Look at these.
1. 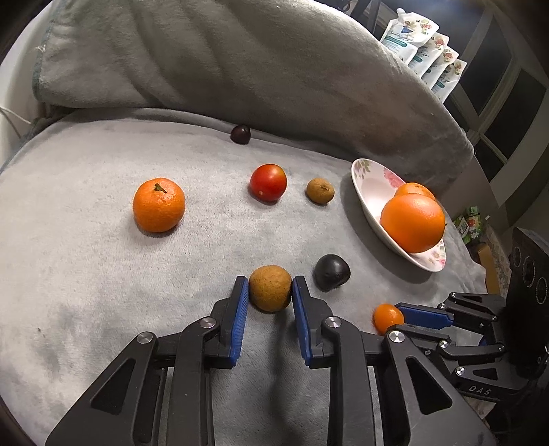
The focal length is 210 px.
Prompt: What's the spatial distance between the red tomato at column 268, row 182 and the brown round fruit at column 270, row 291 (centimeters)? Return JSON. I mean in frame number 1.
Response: {"value_cm": 9.2}

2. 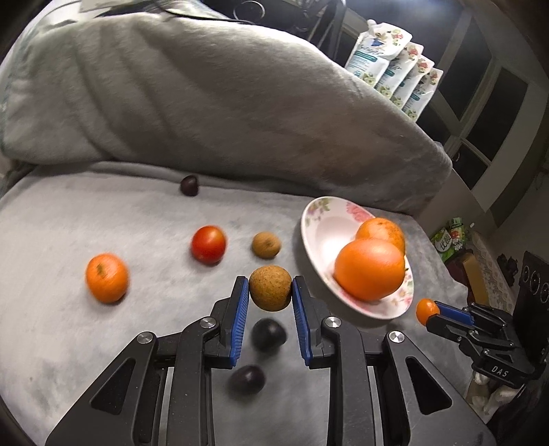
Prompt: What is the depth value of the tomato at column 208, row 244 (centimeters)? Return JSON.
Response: {"value_cm": 17.0}

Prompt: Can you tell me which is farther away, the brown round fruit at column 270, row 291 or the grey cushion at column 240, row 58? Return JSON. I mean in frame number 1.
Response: {"value": "grey cushion"}

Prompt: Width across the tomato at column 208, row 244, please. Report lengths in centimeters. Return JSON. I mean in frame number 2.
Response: {"value_cm": 3.1}

